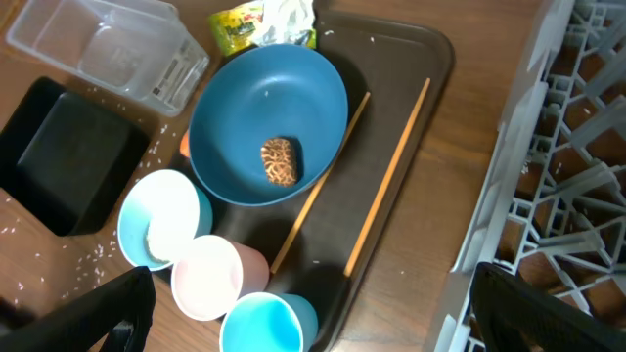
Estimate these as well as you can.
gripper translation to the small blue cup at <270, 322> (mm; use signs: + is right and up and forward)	(-39, -185, 146)
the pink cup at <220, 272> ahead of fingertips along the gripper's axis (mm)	162
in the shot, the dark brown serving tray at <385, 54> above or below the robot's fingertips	above
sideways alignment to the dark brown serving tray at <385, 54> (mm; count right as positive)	92
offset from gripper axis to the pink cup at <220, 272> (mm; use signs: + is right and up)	(-86, -138)
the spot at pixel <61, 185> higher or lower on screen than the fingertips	higher
